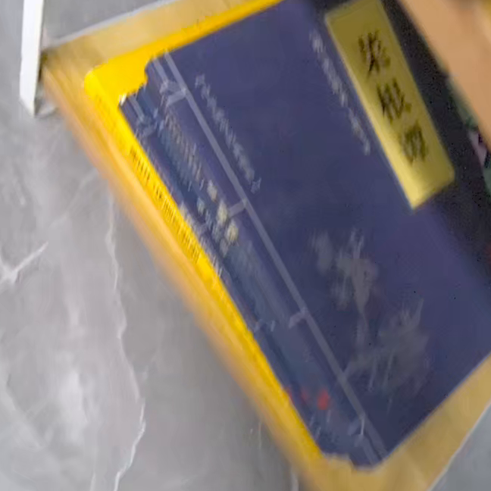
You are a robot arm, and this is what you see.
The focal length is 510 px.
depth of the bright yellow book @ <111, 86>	24 cm
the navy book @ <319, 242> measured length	19 cm
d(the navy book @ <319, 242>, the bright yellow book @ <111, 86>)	12 cm
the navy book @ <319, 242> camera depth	24 cm
